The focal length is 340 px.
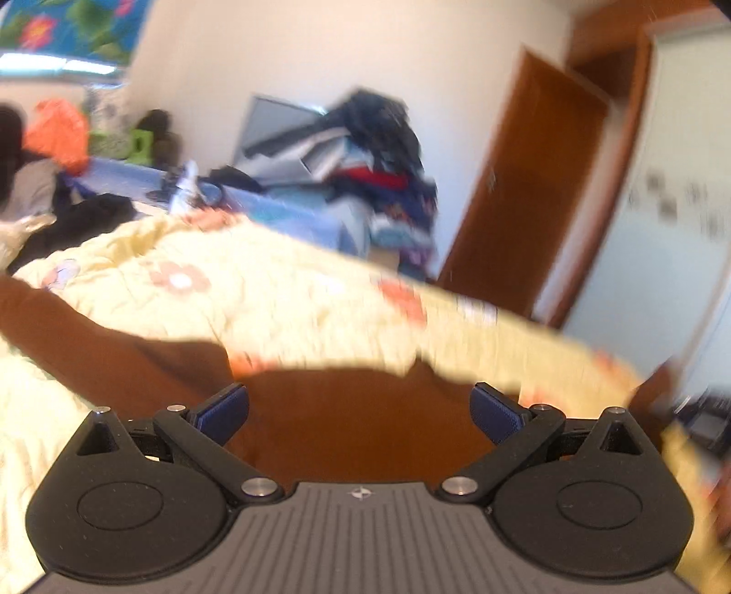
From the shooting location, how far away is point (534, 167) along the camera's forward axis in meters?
2.23

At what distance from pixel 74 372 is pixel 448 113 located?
2561 millimetres

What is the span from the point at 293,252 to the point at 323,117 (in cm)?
159.2

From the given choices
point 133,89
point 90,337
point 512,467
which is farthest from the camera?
point 133,89

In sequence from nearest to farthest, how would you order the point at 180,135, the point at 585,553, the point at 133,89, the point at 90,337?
the point at 585,553 < the point at 90,337 < the point at 133,89 < the point at 180,135

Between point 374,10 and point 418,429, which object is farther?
point 374,10

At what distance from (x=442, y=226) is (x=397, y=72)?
121.1cm

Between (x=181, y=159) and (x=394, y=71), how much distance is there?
5.920ft

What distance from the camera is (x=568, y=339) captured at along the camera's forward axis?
143.7 centimetres

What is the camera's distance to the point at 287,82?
2102 mm

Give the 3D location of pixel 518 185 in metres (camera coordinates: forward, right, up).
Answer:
(2.299, 1.212, 0.898)

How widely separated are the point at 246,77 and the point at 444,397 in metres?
2.66

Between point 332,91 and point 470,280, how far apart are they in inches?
70.02

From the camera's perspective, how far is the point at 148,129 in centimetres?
205.1

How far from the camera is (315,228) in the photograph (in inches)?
37.11

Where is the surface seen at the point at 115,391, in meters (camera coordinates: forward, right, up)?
(0.238, -0.213, -0.077)

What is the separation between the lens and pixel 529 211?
236.6cm

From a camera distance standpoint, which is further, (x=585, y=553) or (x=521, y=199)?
(x=521, y=199)

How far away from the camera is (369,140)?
71.07 inches

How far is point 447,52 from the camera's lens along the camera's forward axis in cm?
195.7

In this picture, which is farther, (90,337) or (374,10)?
(374,10)

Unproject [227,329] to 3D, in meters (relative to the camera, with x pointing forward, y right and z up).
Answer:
(0.388, -0.157, -0.030)

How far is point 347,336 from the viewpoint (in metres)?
0.47
